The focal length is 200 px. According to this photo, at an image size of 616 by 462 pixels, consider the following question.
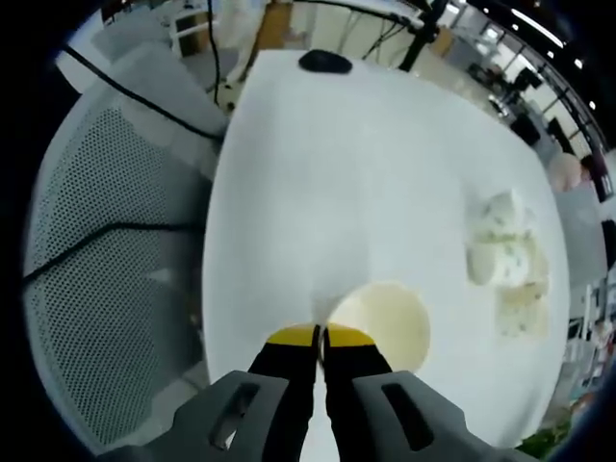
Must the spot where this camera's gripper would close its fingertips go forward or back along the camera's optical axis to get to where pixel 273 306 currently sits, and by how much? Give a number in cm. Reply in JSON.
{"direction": "forward", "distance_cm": 4.5}

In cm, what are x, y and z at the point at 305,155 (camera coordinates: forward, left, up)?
(22.2, 1.4, 9.1)

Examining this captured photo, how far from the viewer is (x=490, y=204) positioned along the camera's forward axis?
20.2 centimetres

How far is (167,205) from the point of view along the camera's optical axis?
0.539 ft

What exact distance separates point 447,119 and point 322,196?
0.345 m

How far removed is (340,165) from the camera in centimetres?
22.6

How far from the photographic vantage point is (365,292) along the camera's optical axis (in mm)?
112

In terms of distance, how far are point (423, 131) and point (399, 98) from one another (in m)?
0.087

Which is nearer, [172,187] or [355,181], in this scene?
[172,187]

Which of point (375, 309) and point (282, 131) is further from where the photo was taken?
point (282, 131)

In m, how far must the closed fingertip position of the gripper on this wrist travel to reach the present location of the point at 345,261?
0.075

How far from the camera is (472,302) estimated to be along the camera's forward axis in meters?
0.205

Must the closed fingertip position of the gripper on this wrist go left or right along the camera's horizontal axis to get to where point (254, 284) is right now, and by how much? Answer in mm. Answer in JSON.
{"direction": "left", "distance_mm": 68}

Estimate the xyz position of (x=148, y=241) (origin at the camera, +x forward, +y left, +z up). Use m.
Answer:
(0.143, 0.159, -0.006)

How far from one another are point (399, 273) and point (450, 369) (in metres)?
0.157

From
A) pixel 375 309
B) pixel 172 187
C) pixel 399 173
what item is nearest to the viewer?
pixel 375 309

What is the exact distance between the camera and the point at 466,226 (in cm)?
23.6

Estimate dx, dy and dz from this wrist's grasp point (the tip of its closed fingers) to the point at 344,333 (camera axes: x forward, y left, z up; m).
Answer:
(-0.036, -0.002, 0.007)

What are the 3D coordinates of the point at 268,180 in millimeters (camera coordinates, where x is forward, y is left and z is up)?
(206, 52, 57)

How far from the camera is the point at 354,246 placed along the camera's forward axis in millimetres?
200

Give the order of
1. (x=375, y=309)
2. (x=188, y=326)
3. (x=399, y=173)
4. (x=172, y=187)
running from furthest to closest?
1. (x=399, y=173)
2. (x=188, y=326)
3. (x=172, y=187)
4. (x=375, y=309)

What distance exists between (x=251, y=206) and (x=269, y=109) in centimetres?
15.1

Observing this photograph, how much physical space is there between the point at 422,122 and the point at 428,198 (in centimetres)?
16.3

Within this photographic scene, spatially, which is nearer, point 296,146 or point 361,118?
point 296,146

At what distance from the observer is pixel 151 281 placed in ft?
0.475

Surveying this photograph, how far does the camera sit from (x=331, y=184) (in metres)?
0.216

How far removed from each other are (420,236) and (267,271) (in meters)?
0.172
